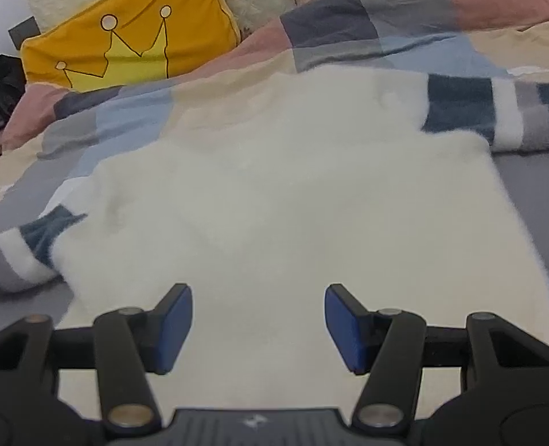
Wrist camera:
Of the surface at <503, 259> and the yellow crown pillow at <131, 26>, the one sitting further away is the yellow crown pillow at <131, 26>.
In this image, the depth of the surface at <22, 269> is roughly 16.6 inches.
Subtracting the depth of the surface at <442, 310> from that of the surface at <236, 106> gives 17.5 inches.
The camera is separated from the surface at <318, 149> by 18.1 inches.
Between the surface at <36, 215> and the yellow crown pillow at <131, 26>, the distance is 24.8 inches.
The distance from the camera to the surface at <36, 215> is 23.8 inches.
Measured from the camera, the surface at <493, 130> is 15.2 inches away.
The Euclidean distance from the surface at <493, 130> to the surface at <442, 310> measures 9.1 inches.
